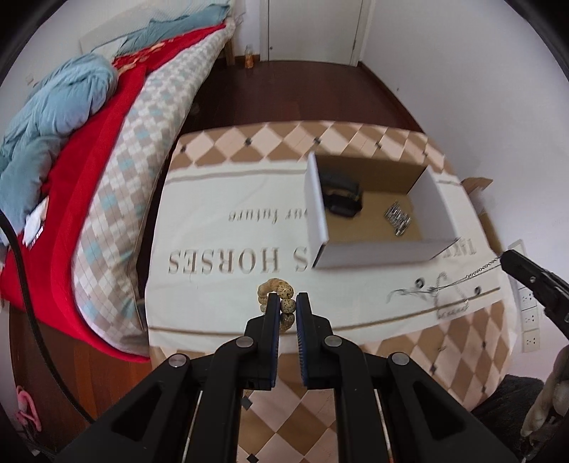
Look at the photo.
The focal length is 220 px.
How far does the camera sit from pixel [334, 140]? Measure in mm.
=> 358
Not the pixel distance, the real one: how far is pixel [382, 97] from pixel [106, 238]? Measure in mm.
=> 1814
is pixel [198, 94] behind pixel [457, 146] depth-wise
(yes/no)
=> yes
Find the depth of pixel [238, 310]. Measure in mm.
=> 235
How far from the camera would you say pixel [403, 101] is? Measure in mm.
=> 1120
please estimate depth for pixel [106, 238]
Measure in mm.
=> 255
